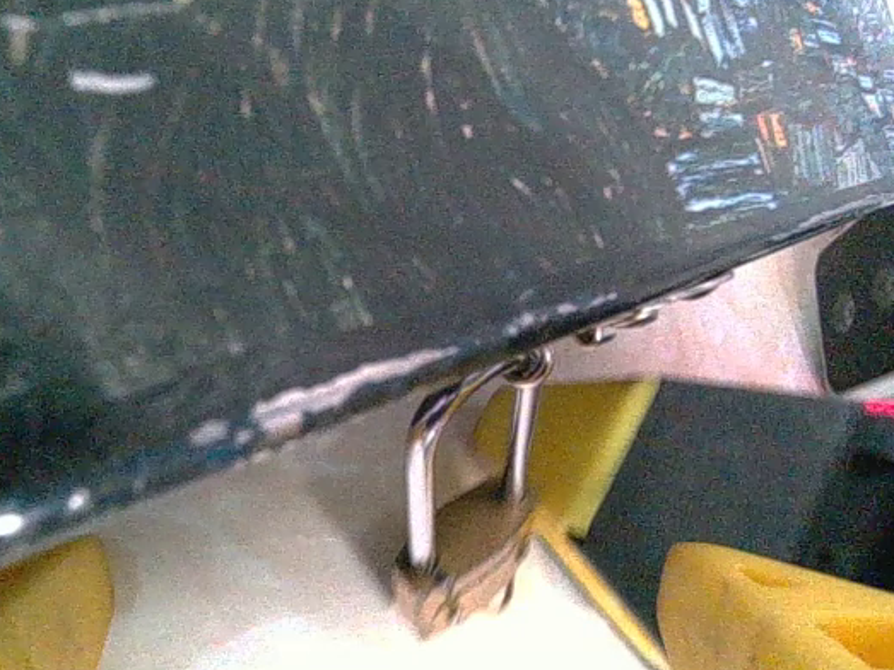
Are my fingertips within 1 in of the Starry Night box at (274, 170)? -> No.
